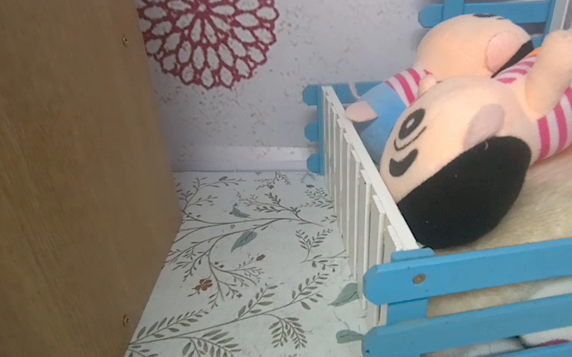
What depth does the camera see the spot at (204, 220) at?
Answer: The depth is 42.1 centimeters.
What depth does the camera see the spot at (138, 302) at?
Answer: The depth is 31.2 centimeters.
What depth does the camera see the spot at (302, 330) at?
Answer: The depth is 28.7 centimeters.
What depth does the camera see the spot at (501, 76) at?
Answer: The depth is 26.2 centimeters.
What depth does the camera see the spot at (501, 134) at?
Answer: The depth is 21.3 centimeters.
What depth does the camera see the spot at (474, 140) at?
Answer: The depth is 20.6 centimeters.
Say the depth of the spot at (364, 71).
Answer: I'd estimate 48.8 centimeters.
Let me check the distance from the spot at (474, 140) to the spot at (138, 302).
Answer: I'd say 25.5 centimeters.
